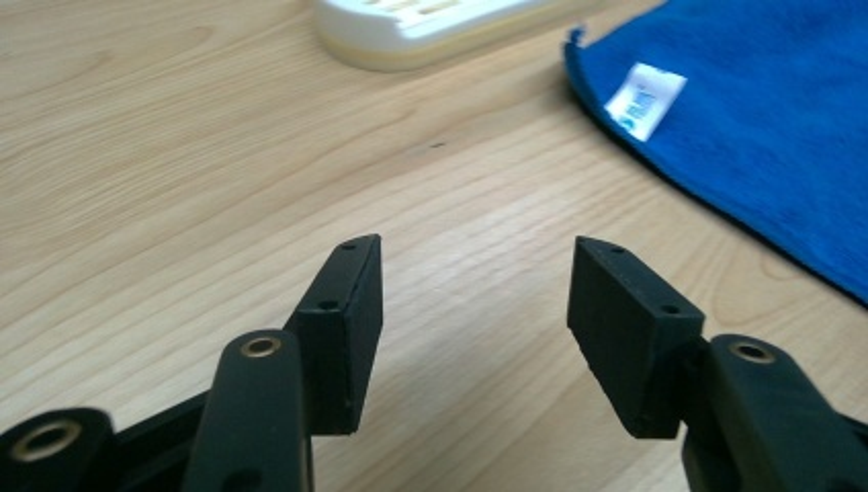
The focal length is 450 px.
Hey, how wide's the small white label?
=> 2.0 centimetres
